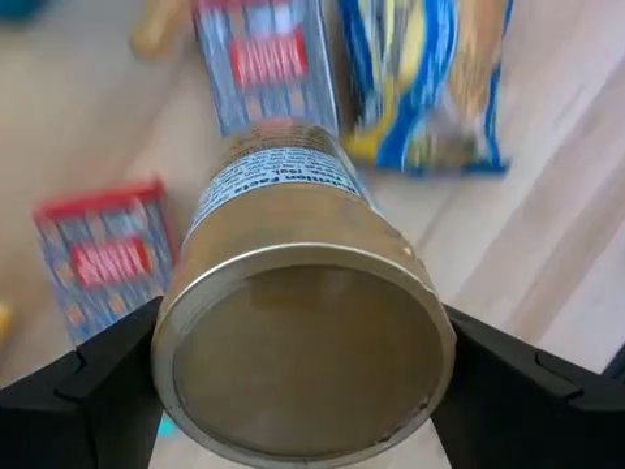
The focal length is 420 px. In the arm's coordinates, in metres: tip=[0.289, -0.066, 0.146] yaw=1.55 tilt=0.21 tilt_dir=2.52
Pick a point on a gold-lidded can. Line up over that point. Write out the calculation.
Gold-lidded can: pixel (305, 339)
Going straight down, the gripper lands at: (294, 312)
Error right in the picture ≈ -0.004 m
Error up in the picture ≈ 0.007 m, ignoring height (the point only appears below the landing spot because of the viewpoint)
Picture right, in the arm's axes = (cos(yaw), sin(yaw)) = (cos(1.55), sin(1.55)) = (0.021, 1.000)
Picture up, in the arm's axes = (-sin(yaw), cos(yaw)) = (-1.000, 0.021)
Move = error right × picture right + error up × picture up = -0.004 × (0.021, 1.000) + 0.007 × (-1.000, 0.021) = (-0.007, -0.004) m
New position = tip + move = (0.289, -0.066) + (-0.007, -0.004) = (0.282, -0.070) m
Distance to move = √((-0.007)² + (-0.004)²) = 0.008 m
Lined up already (within 0.02 m)? 0.008 < 0.02, so yes
